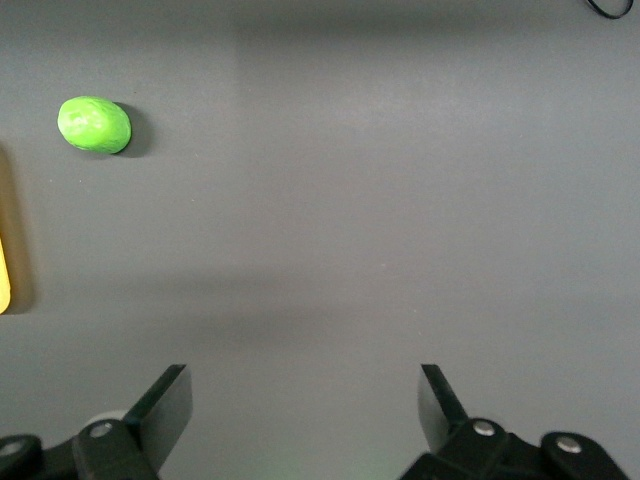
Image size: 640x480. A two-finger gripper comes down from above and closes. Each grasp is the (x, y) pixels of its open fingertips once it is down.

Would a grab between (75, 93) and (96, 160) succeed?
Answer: Yes

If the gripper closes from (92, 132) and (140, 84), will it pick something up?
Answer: No

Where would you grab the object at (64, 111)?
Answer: [[92, 158], [95, 90]]

